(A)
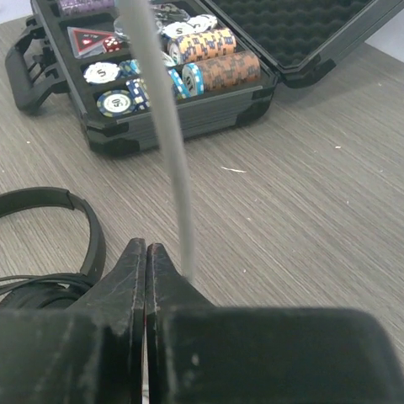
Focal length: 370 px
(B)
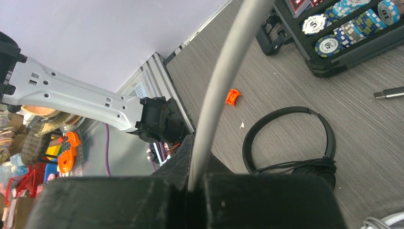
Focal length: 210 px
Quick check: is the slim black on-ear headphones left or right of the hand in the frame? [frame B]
Right.

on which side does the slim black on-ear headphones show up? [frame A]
Left.

